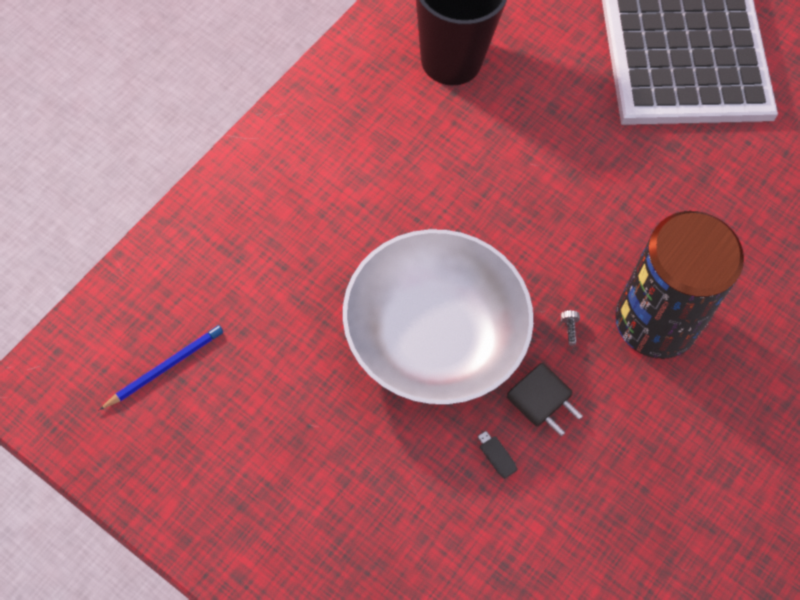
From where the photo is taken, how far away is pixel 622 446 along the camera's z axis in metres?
0.924

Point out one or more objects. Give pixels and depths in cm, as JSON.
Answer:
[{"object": "bolt", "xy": [571, 322], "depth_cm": 95.4}, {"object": "can", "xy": [678, 283], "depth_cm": 84.7}]

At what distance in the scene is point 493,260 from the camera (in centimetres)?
94.6

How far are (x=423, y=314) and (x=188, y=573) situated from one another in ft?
0.849

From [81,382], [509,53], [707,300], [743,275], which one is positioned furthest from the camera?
[509,53]

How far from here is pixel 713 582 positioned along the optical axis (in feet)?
2.904

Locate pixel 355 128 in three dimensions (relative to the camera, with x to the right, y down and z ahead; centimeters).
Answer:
(-3.7, -14.1, 102.8)

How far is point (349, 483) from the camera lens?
0.903 m

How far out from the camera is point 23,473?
175.8cm

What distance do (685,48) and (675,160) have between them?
0.104 m

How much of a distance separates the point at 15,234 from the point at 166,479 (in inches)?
44.21

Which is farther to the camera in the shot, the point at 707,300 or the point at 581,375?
the point at 581,375

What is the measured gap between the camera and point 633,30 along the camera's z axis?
1.064m

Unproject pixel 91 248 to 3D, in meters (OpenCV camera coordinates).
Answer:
(-0.472, -0.079, 1.909)

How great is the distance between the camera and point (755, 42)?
106.7 cm

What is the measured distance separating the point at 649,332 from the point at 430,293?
169mm

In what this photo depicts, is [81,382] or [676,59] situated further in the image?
[676,59]

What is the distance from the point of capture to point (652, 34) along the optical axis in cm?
106.1
